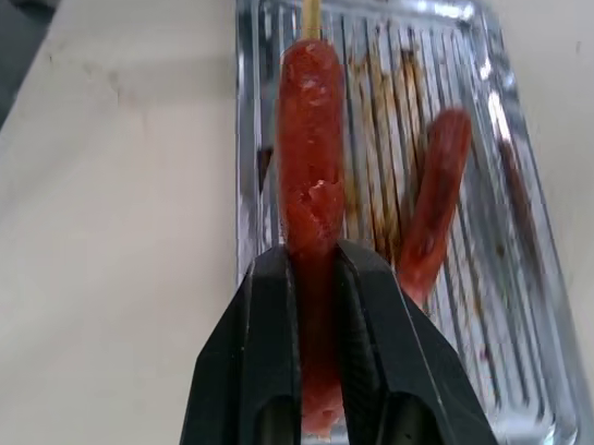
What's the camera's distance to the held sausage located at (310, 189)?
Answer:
9.1 centimeters
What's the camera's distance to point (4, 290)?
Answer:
15.4 centimeters
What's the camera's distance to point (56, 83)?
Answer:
17.6 centimeters
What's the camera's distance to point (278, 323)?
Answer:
6.7 centimeters
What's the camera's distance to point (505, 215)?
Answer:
20.6 centimeters
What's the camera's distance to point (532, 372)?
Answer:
18.6 centimeters
